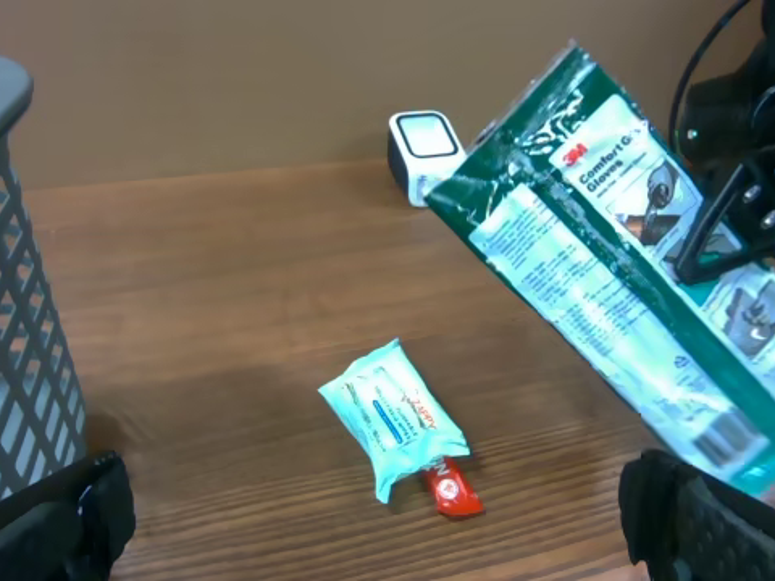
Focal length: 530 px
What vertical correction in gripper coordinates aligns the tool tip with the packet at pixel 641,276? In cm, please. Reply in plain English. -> The gripper's vertical error to the packet at pixel 641,276, expressed in its own frame, is 6.0 cm down.
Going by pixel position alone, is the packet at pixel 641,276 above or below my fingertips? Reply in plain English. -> In the frame, the packet at pixel 641,276 is above the fingertips.
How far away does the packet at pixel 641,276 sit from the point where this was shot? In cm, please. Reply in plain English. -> The range from the camera to the packet at pixel 641,276 is 32.1 cm.
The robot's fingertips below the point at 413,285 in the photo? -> Yes.
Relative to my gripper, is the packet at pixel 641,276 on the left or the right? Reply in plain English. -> To center on the packet at pixel 641,276, the arm must translate right.
